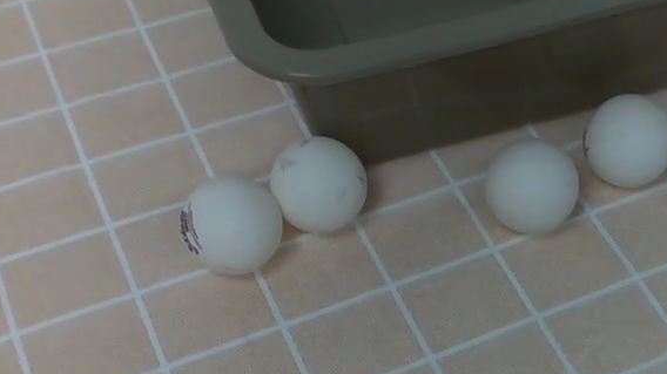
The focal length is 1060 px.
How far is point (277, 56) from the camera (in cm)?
38.6
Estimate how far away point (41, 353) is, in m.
0.416
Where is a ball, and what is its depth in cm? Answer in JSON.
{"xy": [628, 136], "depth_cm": 44.7}
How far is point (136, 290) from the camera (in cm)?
43.4
